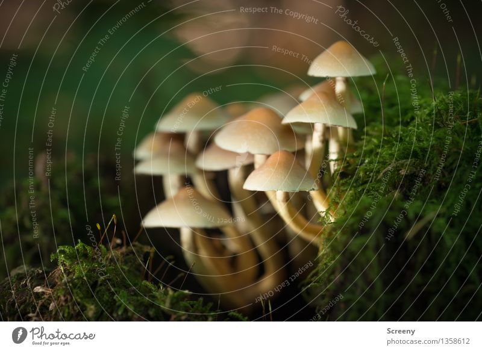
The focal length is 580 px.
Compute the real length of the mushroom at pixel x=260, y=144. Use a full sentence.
The true length of the mushroom at pixel x=260, y=144, not its pixel size, is 7.1 centimeters.
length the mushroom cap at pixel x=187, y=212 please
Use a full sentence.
End to end, the mushroom cap at pixel x=187, y=212 spans about 3.3 centimeters.
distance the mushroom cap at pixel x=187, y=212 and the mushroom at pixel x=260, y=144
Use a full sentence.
Measured point to point, the mushroom cap at pixel x=187, y=212 and the mushroom at pixel x=260, y=144 are 4.0 centimeters apart.
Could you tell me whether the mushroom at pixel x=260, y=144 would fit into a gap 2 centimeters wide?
nope
